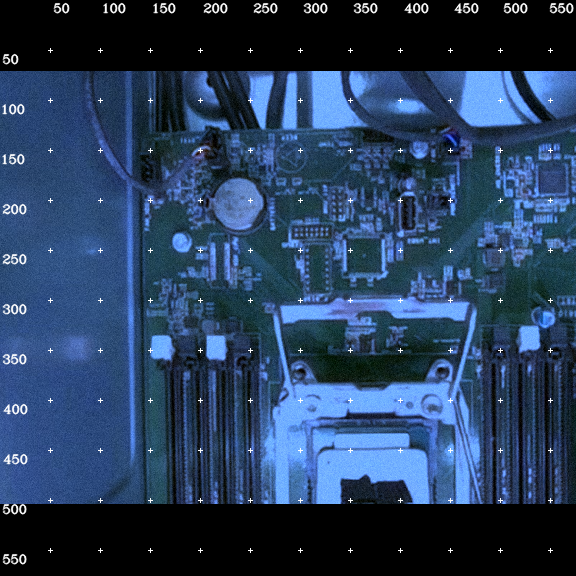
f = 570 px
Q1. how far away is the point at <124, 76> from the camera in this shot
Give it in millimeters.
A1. 221

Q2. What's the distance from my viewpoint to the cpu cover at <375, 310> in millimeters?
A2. 217

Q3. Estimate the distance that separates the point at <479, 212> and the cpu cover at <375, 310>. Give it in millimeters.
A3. 56

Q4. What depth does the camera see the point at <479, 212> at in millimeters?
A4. 216

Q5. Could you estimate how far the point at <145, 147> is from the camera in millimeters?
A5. 232

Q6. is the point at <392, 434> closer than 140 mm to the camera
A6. no

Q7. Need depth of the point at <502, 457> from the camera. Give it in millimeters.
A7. 213

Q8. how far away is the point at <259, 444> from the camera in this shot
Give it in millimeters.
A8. 225

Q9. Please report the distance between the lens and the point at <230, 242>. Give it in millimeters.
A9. 228

